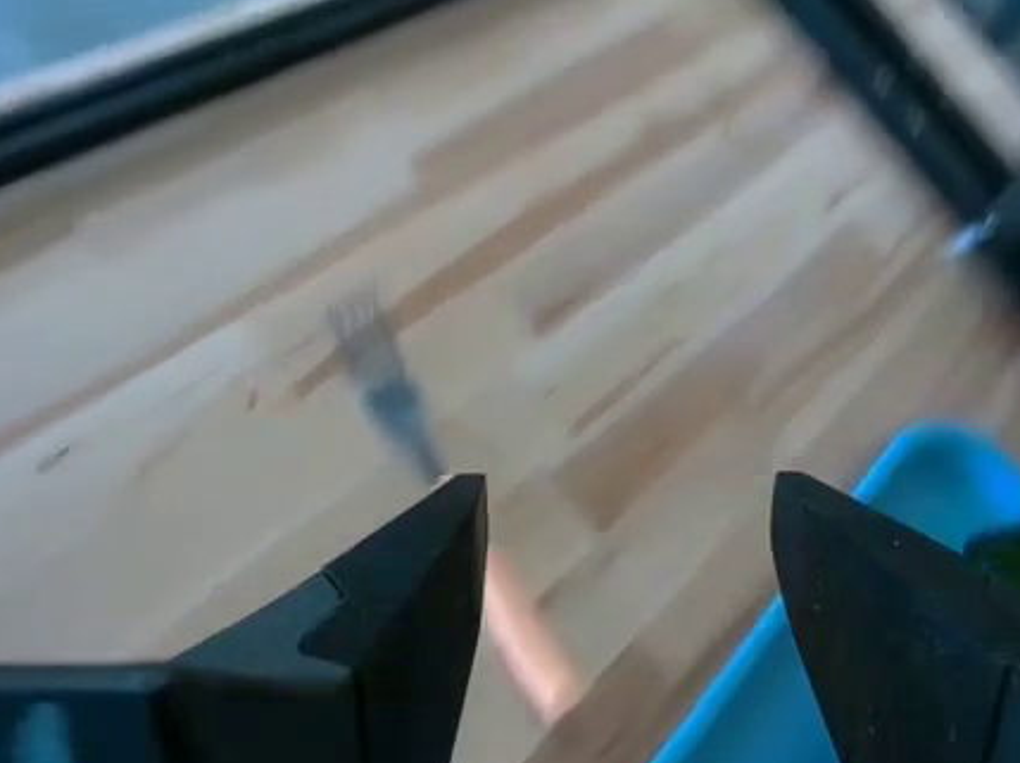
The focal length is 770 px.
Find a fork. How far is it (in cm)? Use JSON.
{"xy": [360, 319], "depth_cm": 35.6}
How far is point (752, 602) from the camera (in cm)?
38.7
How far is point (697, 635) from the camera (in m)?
0.369
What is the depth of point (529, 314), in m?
0.392
